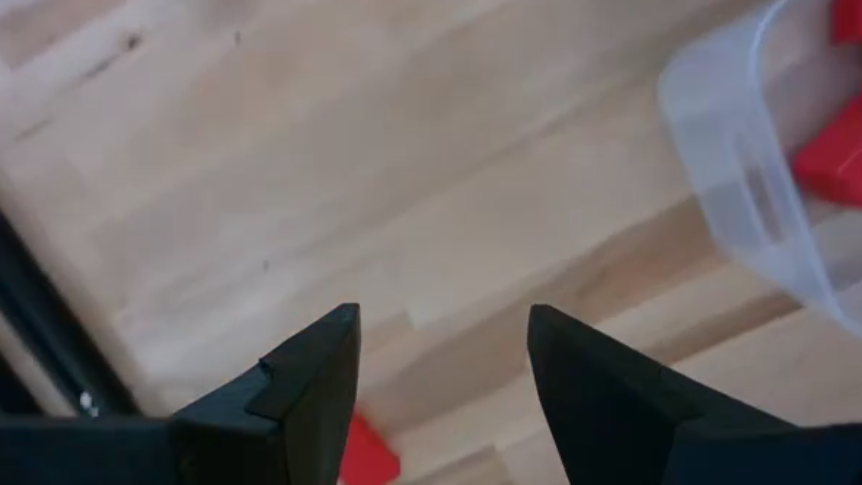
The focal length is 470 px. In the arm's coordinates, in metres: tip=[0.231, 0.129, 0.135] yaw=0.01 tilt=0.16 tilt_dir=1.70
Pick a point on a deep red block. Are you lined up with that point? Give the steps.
Deep red block: at (369, 460)
Where the gripper would land: (434, 228)
Error right in the picture ≈ -0.037 m
Error up in the picture ≈ -0.138 m
Picture right, in the arm's axes = (cos(yaw), sin(yaw)) = (cos(0.01), sin(0.01)) = (1.000, 0.010)
Picture up, in the arm's axes = (-sin(yaw), cos(yaw)) = (-0.010, 1.000)
Move = error right * picture right + error up * picture up = -0.037 * (1.000, 0.010) + (-0.138) * (-0.010, 1.000) = (-0.036, -0.138) m
Target = tip + move = (0.231, 0.129) + (-0.036, -0.138) = (0.195, -0.009) m
Distance to move = sqrt((-0.036)^2 + (-0.138)^2) = 0.143 m
Lined up (within 0.02 m)? 0.143 >= 0.02, so no
